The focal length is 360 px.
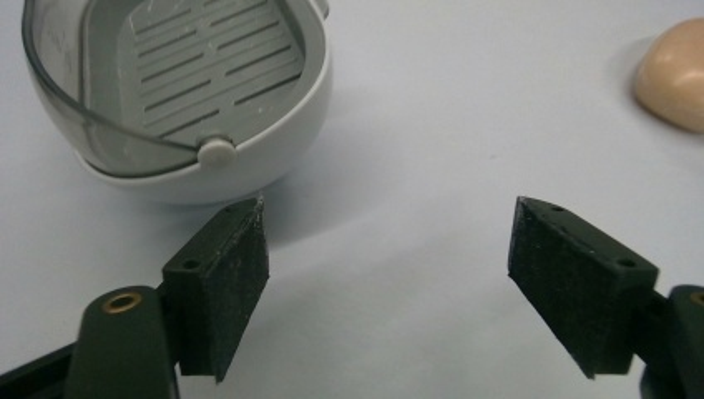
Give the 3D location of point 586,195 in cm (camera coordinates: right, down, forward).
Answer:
(10.5, -0.2, 16.0)

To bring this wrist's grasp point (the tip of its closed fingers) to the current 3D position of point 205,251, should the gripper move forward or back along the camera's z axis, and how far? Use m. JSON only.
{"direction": "back", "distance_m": 0.044}

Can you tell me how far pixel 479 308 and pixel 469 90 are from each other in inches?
4.75

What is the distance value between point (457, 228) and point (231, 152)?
0.093 m

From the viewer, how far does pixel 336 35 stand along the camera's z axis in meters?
0.216

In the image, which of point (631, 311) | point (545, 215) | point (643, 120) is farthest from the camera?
point (643, 120)

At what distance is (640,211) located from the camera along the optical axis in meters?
0.157

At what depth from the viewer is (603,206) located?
0.157 metres

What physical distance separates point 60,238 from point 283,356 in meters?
0.094

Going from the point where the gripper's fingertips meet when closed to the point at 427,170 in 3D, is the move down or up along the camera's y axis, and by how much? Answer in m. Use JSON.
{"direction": "up", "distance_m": 0.021}

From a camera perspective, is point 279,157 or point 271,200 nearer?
point 279,157

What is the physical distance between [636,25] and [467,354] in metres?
0.270

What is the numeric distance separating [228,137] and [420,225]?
3.23 inches

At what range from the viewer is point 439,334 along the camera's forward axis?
0.398 feet

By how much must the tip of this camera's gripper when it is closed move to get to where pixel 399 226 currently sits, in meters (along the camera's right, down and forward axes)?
(0.009, 0.003, 0.031)

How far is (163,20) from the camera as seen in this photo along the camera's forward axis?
15.2cm

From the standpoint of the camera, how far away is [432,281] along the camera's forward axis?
13.2 cm

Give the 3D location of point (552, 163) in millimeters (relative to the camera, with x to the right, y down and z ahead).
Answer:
(94, -17, 169)

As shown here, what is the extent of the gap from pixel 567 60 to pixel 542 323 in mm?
171

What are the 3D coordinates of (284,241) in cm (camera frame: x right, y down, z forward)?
(-2.6, 1.6, 13.7)

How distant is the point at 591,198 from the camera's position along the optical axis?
15.9cm

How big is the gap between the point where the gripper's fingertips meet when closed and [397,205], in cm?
3.8

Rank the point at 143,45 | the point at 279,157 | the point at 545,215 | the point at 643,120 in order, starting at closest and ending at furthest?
the point at 545,215 → the point at 279,157 → the point at 143,45 → the point at 643,120

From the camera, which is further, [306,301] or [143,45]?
[143,45]

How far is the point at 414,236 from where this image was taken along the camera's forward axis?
0.466ft

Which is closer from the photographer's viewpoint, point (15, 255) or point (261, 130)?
point (261, 130)

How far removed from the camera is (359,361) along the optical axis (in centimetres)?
11.5
